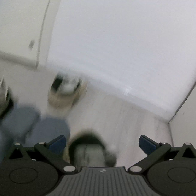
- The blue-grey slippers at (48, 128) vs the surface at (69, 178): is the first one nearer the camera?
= Nope.
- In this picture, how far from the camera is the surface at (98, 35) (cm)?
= 44.0
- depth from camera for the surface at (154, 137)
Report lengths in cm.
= 38.3
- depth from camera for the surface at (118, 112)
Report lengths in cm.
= 46.5
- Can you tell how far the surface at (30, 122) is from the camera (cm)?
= 28.1
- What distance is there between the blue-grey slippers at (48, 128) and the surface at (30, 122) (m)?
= 0.062
